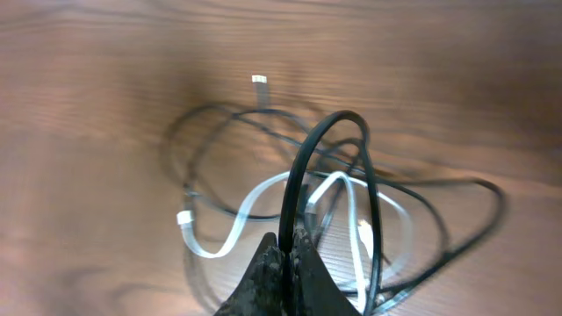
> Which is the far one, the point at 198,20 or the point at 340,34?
the point at 198,20
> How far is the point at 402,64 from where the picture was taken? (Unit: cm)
31.5 cm
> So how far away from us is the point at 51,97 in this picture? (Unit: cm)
50.4 cm
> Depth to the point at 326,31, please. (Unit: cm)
35.1 cm
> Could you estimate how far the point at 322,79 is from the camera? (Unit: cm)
34.3 cm
